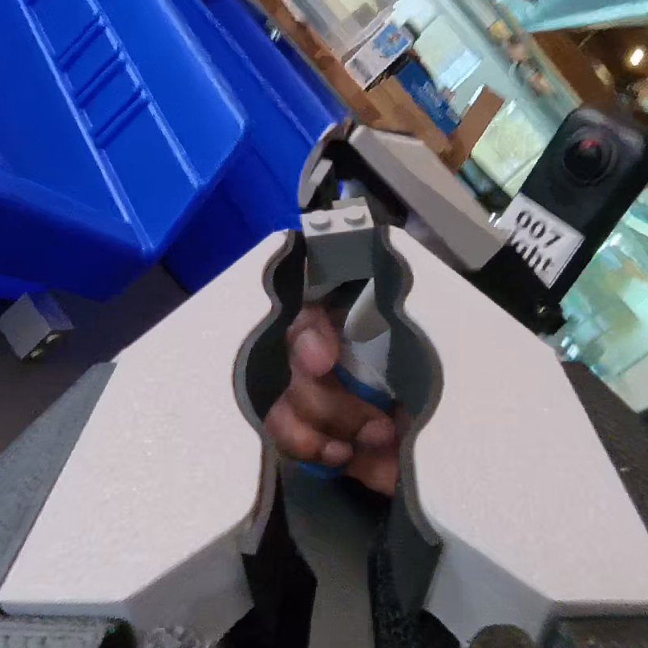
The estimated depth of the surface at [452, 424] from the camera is 3.3 inches.
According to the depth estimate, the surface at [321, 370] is 9.4 inches from the camera.
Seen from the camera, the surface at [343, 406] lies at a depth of 10.1 inches.
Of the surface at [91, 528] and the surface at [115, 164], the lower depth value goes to the surface at [91, 528].
